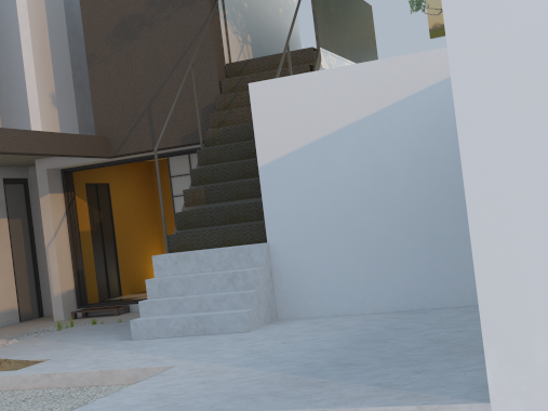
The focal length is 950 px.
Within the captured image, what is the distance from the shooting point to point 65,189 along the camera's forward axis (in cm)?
1292

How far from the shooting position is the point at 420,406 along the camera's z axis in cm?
449

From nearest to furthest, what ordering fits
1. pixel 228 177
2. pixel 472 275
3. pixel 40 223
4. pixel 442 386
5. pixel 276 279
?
pixel 442 386 < pixel 472 275 < pixel 276 279 < pixel 228 177 < pixel 40 223

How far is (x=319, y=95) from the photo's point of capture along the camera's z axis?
879cm

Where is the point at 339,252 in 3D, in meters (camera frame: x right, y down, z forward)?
(0.60, 0.43, 8.77)

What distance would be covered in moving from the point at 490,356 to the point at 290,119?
4.82 meters

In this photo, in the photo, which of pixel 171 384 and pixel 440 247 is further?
pixel 440 247

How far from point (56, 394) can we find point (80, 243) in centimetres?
657

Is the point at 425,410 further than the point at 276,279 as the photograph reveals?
No

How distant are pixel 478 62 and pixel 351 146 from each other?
4.34 m

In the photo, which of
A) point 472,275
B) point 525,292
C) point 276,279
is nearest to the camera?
point 525,292

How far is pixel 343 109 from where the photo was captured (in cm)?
872

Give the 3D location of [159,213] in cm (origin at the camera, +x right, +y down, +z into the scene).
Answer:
(-188, 13, 1556)

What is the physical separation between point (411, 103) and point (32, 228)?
7.03m

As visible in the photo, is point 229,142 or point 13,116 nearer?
point 229,142

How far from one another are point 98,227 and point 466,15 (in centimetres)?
1006

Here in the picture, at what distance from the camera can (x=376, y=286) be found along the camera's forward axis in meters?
8.66

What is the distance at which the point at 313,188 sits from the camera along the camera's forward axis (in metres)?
8.84

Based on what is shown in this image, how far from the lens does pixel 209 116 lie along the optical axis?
11.5 metres

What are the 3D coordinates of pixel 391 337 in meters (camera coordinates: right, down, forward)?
(0.84, 0.95, 6.90)

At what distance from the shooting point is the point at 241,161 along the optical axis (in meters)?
10.3

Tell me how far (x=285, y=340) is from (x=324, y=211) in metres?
1.73

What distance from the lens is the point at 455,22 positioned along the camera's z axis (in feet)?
14.4
